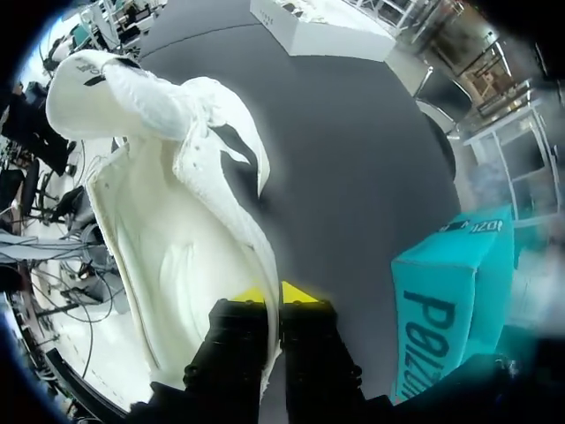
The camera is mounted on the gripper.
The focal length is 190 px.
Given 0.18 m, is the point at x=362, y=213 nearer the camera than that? no
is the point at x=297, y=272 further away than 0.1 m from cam yes
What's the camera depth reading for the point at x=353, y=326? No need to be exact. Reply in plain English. Around 0.23 m.
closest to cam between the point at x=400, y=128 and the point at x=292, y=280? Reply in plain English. That's the point at x=292, y=280.
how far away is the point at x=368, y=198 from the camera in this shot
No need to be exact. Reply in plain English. It's 0.26 m away.
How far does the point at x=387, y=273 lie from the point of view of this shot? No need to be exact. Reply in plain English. Looks like 0.25 m.
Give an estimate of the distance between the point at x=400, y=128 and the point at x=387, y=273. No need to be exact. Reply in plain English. 0.28 m or so.
